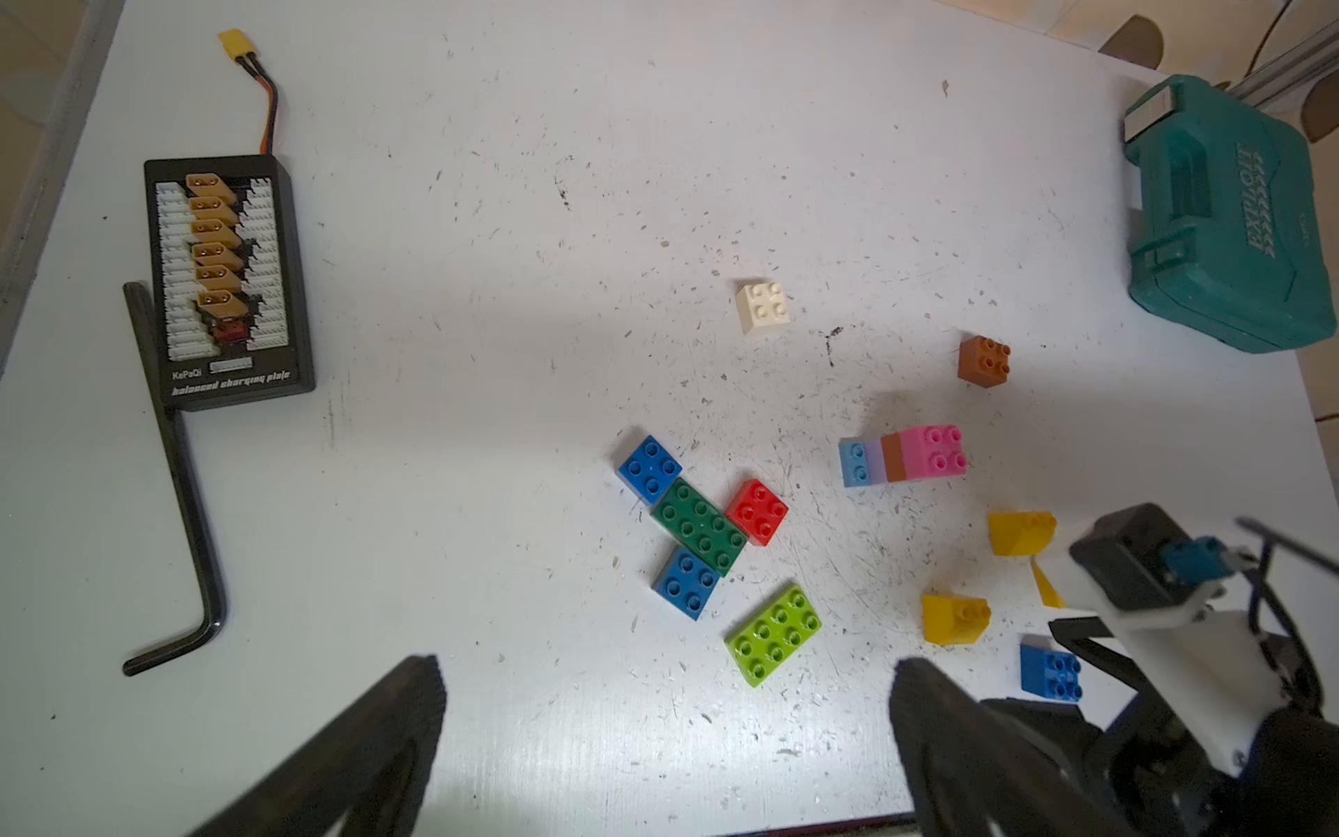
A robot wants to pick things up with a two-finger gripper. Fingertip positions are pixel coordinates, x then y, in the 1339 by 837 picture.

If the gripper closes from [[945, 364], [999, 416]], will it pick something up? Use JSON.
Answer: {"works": false, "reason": "slips"}

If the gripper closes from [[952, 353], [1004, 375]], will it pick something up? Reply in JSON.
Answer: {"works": true}

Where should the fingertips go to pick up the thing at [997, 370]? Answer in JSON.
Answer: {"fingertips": [[977, 326], [981, 404]]}

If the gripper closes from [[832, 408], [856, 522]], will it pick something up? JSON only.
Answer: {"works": false, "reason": "misses"}

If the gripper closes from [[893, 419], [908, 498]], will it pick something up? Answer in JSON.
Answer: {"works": true}

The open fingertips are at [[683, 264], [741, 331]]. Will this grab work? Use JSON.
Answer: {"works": false, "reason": "finger_hits_object"}

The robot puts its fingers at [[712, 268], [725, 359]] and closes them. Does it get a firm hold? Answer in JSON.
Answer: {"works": false, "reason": "misses"}

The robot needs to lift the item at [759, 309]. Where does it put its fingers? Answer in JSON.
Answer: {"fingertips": [[732, 281], [791, 344]]}

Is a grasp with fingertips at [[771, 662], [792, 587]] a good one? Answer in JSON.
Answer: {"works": false, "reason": "finger_hits_object"}

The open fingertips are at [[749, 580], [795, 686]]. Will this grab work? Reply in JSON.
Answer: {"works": true}

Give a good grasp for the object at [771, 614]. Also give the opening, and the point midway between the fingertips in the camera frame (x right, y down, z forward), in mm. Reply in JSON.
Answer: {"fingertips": [[749, 596], [795, 668]], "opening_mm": 54, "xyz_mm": [72, 137, 319]}

